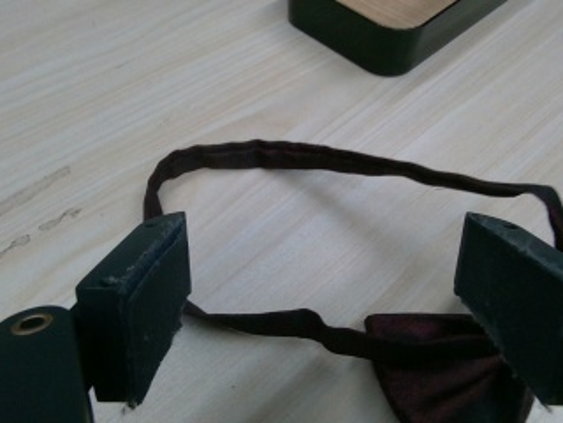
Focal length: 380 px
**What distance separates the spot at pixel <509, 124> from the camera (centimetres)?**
20.2 cm from the camera.

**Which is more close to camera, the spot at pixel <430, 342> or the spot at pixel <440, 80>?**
Pretty sure it's the spot at pixel <430, 342>.

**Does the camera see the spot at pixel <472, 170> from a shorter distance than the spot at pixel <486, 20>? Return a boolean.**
True

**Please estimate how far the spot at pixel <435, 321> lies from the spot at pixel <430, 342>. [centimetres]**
1.7 cm or so.

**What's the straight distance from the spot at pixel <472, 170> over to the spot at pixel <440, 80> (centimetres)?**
Best guess: 6.7 cm.

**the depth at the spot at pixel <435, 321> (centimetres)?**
Estimated at 13.8 cm.

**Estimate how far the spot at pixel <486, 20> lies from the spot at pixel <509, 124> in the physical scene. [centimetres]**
roughly 9.8 cm

